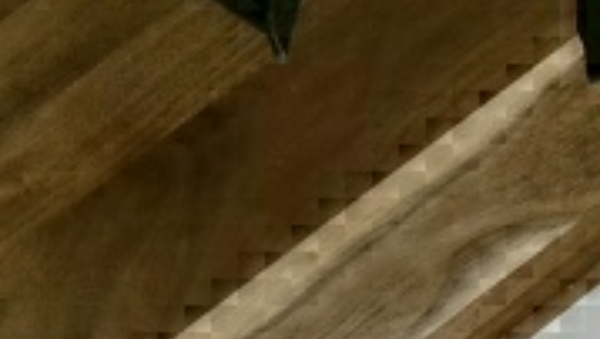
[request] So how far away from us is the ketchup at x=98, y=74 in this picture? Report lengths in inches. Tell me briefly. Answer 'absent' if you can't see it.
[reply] absent
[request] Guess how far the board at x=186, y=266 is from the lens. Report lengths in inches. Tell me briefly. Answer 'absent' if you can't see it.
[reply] Depth: 17.3 in.
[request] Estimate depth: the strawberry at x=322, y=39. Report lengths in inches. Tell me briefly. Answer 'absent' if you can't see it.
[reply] absent
